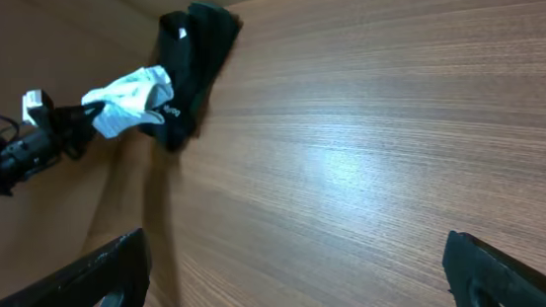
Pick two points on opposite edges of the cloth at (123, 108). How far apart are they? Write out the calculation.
Actual size ≈ 15.0 cm
Edge pixels: (93, 122), (171, 86)
Size in pixels = √((171 - 93)² + (122 - 86)²) = 86 px
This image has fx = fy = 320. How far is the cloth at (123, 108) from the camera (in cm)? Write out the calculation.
Depth = focal length × actual size / size in pixels = 320 × 15.0 / 86 = 55.8 cm
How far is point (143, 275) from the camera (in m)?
0.091
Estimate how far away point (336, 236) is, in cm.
38.2
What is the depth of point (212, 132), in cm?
59.4
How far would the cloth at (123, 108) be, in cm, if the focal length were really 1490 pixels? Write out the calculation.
Depth = focal length × actual size / size in pixels = 1490 × 15.0 / 86 = 259.9 cm
